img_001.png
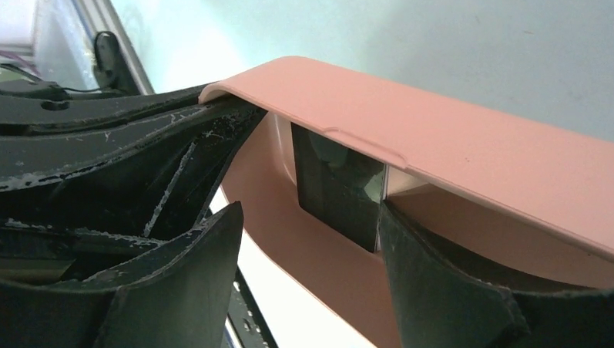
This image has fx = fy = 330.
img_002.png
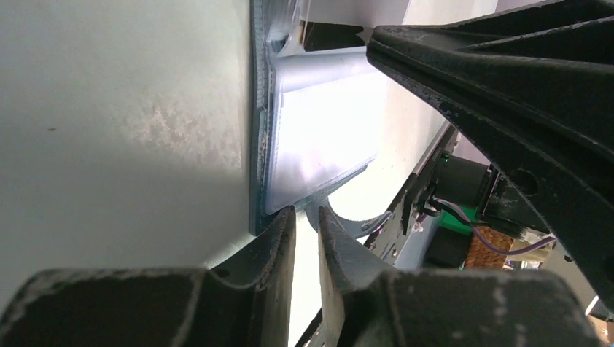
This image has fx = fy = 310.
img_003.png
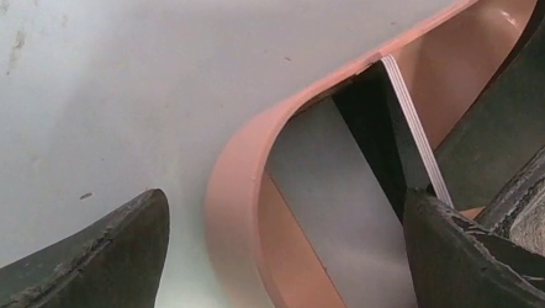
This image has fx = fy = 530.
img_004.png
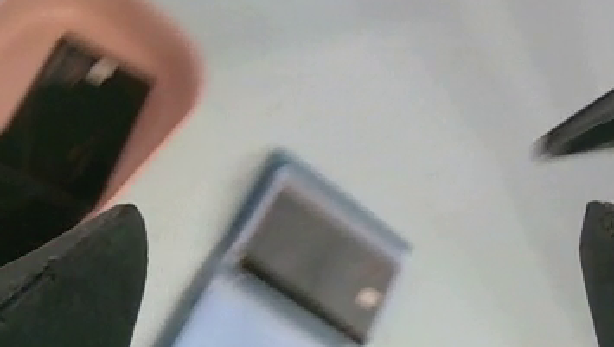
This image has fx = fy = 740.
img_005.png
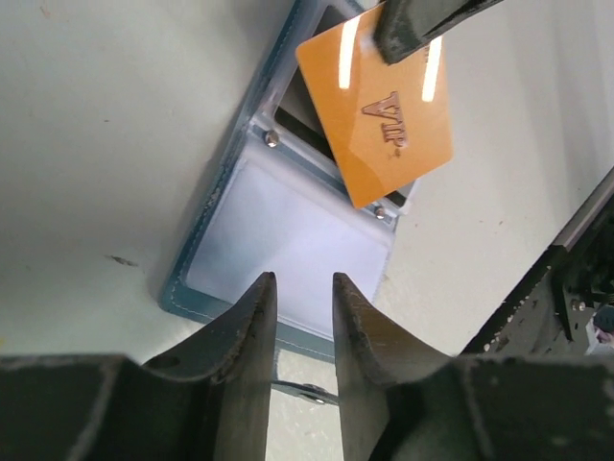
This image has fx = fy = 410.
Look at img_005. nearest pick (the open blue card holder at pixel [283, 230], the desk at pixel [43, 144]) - The desk.
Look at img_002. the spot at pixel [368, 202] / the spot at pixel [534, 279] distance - 23 centimetres.
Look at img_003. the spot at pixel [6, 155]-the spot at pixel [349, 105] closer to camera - The spot at pixel [6, 155].
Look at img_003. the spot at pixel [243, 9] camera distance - 17 centimetres.
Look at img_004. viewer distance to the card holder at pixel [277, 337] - 40 centimetres.
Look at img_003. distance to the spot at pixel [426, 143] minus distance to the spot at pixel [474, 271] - 7 centimetres.
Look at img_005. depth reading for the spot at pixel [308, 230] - 18 centimetres.
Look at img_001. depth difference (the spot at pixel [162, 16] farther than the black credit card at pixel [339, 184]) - 17 centimetres.
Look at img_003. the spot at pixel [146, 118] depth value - 16 centimetres.
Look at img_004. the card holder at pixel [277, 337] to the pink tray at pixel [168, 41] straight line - 17 centimetres.
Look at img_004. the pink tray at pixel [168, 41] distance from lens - 40 centimetres.
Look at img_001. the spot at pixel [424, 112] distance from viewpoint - 11 centimetres.
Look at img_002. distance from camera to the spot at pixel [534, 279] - 3 centimetres.
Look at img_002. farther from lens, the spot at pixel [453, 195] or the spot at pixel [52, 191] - The spot at pixel [453, 195].
